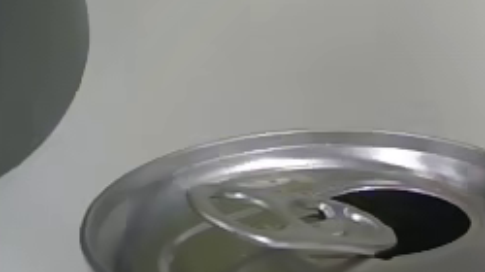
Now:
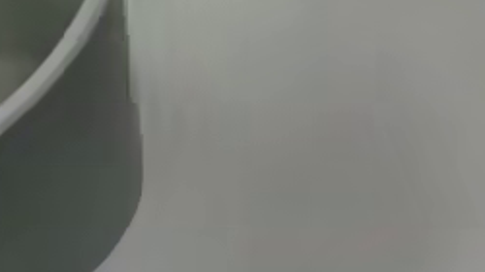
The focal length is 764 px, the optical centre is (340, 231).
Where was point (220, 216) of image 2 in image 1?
[179, 94]
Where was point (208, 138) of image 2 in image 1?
out of view
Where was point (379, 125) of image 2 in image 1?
out of view
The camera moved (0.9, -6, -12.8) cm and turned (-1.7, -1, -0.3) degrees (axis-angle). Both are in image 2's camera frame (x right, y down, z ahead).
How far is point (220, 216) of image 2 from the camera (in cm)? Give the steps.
In image 1: (179, 94)
Lens distortion: small
With the camera's turn undone = (179, 94) rotated by (1.7, 1, 0.3) degrees = (193, 70)
Shift in y = 70 - 216 = -146 px
Pixels from centre = 70 - 231 = -161 px
Depth = (focal length * move down - pixels from centre * move ahead) / shift = (764 * (-6) - (-161) * (-12.8)) / (-146) = (-4584 - 2060.8) / (-146) = -6644.8 / (-146) = 45.5 cm
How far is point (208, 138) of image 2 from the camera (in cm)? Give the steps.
In image 1: out of view, so can't triangulate
Depth ~ 47.4 cm
